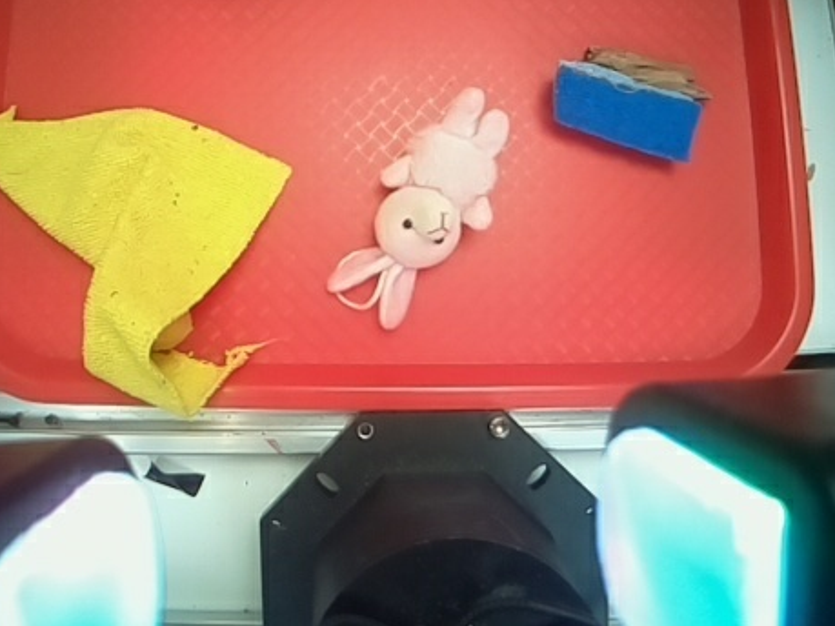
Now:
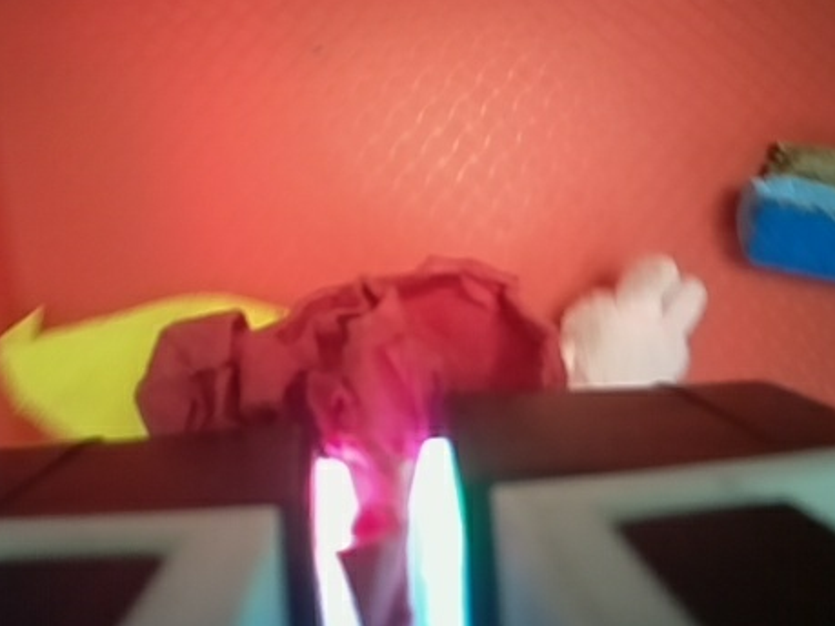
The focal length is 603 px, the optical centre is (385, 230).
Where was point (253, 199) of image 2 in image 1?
[192, 44]
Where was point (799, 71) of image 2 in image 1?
[614, 2]
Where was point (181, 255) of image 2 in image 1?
[131, 78]
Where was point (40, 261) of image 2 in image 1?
[27, 72]
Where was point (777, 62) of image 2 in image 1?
out of view
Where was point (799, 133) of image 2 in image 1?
[611, 46]
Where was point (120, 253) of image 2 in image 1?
[87, 72]
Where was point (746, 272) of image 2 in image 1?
[562, 143]
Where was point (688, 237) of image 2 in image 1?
[516, 110]
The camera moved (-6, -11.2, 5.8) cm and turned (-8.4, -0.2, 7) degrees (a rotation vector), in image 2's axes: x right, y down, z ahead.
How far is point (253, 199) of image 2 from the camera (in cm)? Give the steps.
In image 1: (192, 44)
Lens distortion: small
Corrected for the turn = (192, 44) rotated by (8.4, 0.2, -7) degrees = (156, -31)
Disparity in y = -31 − 199 = -230 px
Pixels from centre = -31 − 230 = -261 px
Depth = (focal length × move down − pixels from centre × move ahead) ÷ disparity = (603 × (-11.2) − (-261) × 5.8) ÷ (-230) = (-6753.6 − (-1513.8)) ÷ (-230) = -5239.8 ÷ (-230) = 22.8 cm
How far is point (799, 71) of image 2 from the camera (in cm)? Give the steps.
In image 1: (614, 2)
Lens distortion: too large to triangulate
Estimated depth ≈ 22.3 cm
